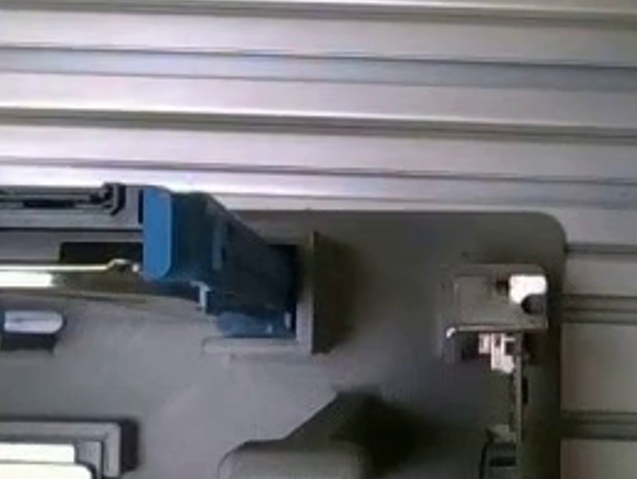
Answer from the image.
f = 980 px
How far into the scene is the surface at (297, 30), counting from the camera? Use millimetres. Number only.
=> 340
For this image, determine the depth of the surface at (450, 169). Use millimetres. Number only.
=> 329
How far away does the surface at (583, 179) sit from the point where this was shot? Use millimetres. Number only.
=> 322
